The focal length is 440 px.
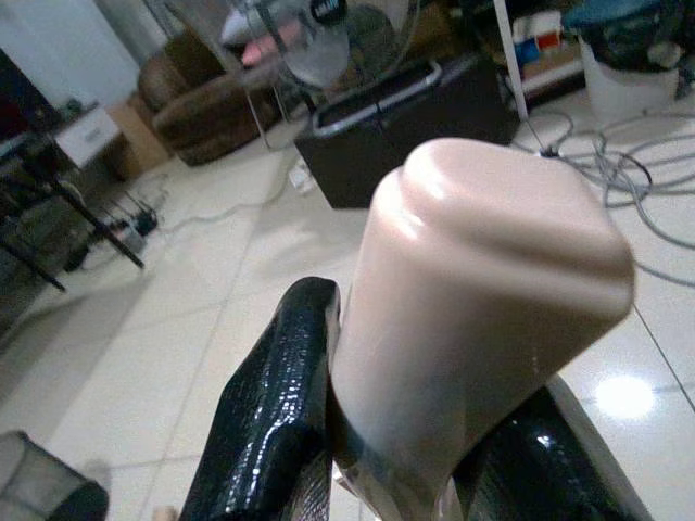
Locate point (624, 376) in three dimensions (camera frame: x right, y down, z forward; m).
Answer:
(0.473, 0.200, 0.754)

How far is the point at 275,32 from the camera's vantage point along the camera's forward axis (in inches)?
47.58

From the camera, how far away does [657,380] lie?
73.0cm

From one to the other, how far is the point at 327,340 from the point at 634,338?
0.897 meters

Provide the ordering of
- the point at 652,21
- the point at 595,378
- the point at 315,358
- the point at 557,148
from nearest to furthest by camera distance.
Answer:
the point at 315,358 → the point at 595,378 → the point at 652,21 → the point at 557,148

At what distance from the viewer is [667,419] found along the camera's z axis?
2.261 feet

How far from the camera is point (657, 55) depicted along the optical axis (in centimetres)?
104.8

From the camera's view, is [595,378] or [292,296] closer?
[292,296]

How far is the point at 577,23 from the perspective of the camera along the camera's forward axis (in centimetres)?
109.0

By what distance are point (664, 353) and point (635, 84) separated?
0.714 m

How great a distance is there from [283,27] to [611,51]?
823 millimetres

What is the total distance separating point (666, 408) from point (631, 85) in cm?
81.2

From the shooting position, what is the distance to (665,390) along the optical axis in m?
0.716

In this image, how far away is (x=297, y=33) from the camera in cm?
117.3

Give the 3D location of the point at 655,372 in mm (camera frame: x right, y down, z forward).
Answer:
(514, 190, 739)

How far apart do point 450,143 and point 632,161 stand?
4.014 ft

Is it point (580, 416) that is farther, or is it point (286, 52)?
point (286, 52)

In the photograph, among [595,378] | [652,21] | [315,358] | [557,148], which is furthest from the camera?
[557,148]

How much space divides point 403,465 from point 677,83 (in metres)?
1.420

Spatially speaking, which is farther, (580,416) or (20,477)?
(20,477)

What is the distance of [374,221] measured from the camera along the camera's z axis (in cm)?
6.3

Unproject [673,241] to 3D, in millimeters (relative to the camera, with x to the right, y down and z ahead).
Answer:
(646, -34, 875)

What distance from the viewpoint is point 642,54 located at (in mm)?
1044
